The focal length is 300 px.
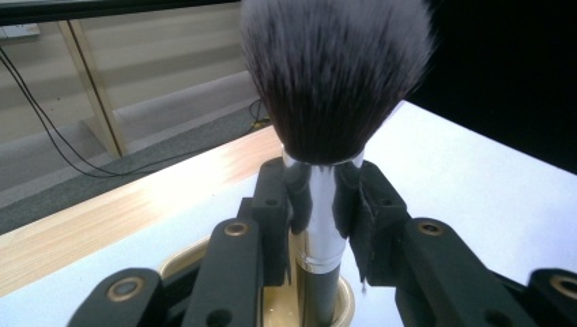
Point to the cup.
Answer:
(272,307)

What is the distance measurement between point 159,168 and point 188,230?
1187 millimetres

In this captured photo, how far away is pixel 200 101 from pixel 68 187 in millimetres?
758

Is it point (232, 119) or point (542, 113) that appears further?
point (232, 119)

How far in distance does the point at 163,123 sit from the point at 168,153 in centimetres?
20.3

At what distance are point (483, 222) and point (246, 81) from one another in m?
1.692

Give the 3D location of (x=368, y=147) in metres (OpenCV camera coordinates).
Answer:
(0.113, -0.023, 0.423)

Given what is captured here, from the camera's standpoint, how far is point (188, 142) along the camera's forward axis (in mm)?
1538

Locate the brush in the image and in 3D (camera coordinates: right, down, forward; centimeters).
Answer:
[334,82], at (0.9, -1.7, 6.1)

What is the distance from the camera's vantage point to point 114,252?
0.271m

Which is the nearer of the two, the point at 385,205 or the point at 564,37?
the point at 385,205

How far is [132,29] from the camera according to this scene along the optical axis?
1.150 meters

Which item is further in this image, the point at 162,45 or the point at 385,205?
the point at 162,45

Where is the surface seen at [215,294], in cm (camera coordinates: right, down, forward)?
(-1.3, 2.3, 5.1)

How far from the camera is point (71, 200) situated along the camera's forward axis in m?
1.184

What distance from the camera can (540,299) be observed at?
56 millimetres

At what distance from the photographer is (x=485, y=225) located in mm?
322

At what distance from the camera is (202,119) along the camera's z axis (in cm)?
170.6

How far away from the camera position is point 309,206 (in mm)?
85
